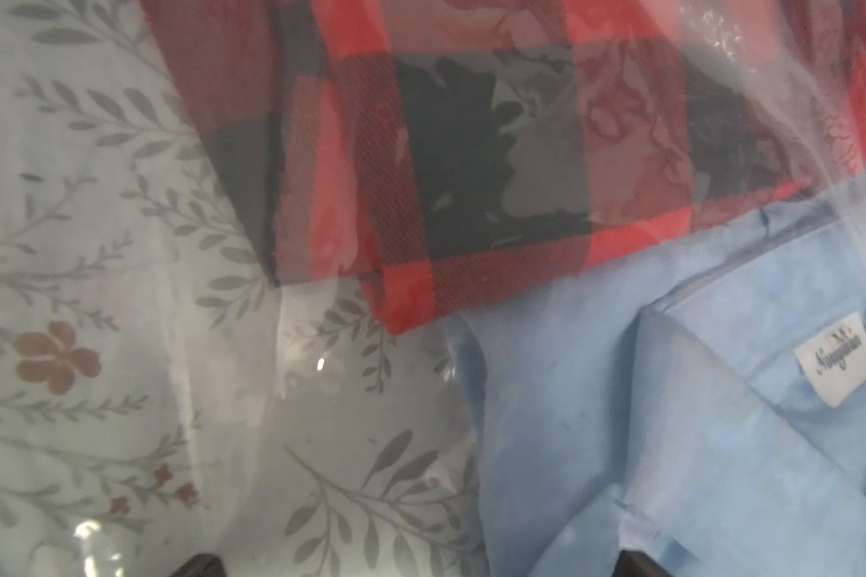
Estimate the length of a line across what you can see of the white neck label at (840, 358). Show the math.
Physical span ≈ 2.2 cm
Endpoints: (822, 330), (859, 385)
Span in the image = sqrt((859 - 822)^2 + (385 - 330)^2) = 66 px
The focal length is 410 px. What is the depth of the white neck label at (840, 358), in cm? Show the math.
Depth = focal length * physical span / span in the image = 410 * 2.2 / 66 = 13.7 cm
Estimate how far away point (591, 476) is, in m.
0.11
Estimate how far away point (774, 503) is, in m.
0.12
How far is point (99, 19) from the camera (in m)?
0.09
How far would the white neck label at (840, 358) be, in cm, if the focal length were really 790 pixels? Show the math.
Depth = focal length * physical span / span in the image = 790 * 2.2 / 66 = 26.3 cm
